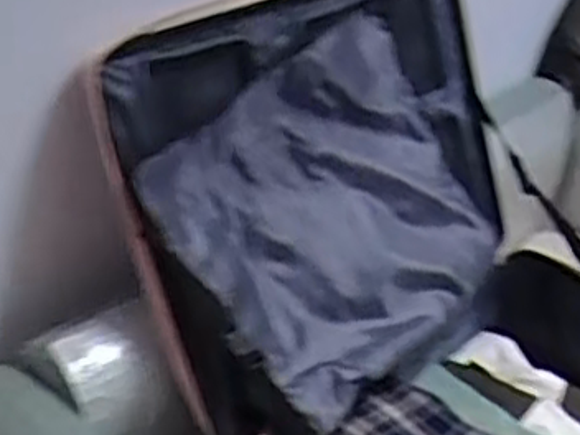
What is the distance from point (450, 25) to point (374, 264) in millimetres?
310

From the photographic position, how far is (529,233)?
4.813 ft

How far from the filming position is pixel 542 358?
1.151 m

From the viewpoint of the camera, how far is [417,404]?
1.033m

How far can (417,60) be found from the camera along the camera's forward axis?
3.567ft

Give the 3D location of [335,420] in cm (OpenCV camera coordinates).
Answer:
(4.3, 19.3, 90.0)

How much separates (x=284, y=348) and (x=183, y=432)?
0.131 meters

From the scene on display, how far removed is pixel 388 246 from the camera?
1013 mm

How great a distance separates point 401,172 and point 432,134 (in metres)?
0.075

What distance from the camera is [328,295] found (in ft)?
3.250

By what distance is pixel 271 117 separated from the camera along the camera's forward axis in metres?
0.951

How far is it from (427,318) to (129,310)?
1.052 ft

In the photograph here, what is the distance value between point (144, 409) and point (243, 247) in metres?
0.180

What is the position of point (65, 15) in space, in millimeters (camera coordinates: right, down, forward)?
(-158, -141, 674)

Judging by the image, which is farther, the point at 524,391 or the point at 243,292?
the point at 524,391

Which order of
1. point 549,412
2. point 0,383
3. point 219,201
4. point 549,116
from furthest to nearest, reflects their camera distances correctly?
point 549,116
point 549,412
point 219,201
point 0,383

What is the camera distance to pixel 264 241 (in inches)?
37.35

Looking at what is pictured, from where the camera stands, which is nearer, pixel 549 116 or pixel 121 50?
pixel 121 50

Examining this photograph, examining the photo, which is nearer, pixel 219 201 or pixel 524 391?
pixel 219 201

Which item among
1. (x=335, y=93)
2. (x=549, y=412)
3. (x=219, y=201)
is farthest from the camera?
(x=549, y=412)

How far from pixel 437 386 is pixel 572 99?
0.530 metres

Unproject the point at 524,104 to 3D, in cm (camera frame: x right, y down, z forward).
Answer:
(35.6, -17.1, 143.4)

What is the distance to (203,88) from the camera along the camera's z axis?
0.888 m
